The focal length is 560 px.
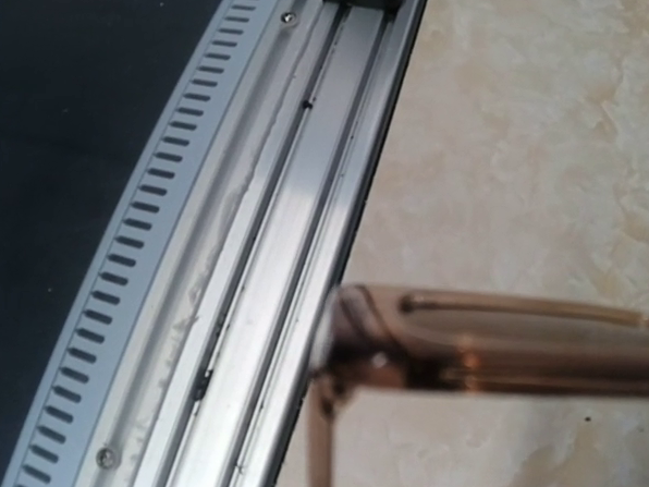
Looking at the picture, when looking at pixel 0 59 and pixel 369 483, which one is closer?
pixel 369 483

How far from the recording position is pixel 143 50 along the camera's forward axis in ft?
1.134

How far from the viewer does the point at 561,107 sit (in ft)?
0.973

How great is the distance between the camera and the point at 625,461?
22.4cm

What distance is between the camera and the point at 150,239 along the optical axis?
0.290 m

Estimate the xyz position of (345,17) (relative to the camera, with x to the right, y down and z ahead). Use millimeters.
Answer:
(14, -144, 339)

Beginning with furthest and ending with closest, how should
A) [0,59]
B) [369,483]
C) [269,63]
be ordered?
1. [0,59]
2. [269,63]
3. [369,483]

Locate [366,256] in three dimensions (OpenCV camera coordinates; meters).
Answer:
(0.021, 0.006, 0.276)

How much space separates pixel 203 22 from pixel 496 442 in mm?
305

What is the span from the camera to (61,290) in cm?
28.4

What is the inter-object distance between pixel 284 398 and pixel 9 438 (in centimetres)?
14.7

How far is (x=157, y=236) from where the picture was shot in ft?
0.953

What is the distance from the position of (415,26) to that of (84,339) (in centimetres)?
26.6

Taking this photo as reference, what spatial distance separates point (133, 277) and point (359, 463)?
0.148 metres

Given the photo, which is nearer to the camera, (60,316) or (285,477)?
(285,477)

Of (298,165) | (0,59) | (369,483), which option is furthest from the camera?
(0,59)

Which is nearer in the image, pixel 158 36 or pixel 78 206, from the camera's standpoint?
pixel 78 206

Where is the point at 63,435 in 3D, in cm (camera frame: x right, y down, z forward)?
(-13.0, 9.6, 25.4)

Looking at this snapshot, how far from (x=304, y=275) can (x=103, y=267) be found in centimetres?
10.9

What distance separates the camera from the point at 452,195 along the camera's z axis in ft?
0.930

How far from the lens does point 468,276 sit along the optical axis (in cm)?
26.6

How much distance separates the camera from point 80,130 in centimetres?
32.5

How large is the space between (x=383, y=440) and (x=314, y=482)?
3.6 cm
